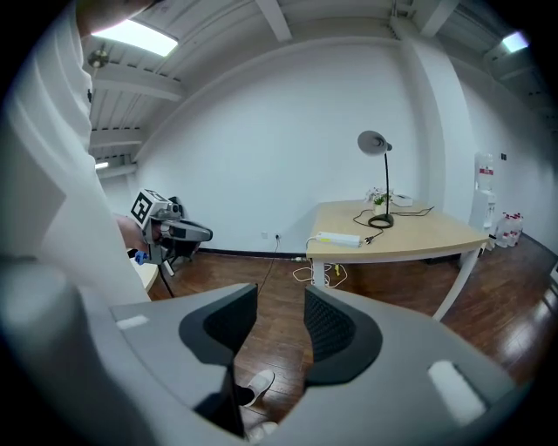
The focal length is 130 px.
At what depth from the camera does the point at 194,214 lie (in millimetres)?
2096

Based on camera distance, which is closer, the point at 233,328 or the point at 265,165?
the point at 233,328

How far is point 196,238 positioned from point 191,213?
93.42 inches

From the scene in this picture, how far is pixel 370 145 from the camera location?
52.2 centimetres

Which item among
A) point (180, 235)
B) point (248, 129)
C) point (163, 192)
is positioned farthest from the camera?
point (163, 192)

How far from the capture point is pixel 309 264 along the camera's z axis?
1.552 meters

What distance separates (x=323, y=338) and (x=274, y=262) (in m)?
1.727

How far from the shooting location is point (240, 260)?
193.8 centimetres

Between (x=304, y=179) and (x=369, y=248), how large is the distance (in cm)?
103.7

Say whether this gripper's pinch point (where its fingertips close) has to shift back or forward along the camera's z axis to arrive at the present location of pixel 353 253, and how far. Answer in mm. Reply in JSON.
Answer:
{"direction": "forward", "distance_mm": 364}

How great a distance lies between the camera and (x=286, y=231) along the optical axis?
1.628 metres

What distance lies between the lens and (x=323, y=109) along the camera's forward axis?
3.354ft

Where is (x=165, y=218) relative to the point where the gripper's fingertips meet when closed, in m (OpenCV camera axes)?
(-0.238, -0.060, 0.122)

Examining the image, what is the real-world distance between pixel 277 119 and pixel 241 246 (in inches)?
69.07

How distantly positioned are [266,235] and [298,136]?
1.254 meters

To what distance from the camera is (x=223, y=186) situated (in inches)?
66.75

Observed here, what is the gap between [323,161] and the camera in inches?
47.76

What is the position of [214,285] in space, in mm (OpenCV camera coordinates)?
(-835, 814, 1472)

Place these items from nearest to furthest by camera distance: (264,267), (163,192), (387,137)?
1. (387,137)
2. (264,267)
3. (163,192)

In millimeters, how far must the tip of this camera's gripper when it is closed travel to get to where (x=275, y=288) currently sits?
1363

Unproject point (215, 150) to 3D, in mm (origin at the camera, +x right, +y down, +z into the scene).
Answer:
(-856, -952, 1532)

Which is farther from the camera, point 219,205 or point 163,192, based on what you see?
point 163,192

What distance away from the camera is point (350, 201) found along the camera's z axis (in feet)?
3.941

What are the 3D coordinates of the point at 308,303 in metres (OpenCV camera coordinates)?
(0.023, 0.068, 0.097)

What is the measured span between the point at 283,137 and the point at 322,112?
0.462 m

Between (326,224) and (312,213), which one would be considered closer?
(326,224)

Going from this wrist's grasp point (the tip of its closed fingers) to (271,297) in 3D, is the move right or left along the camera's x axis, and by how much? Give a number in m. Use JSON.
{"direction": "left", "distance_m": 0.075}
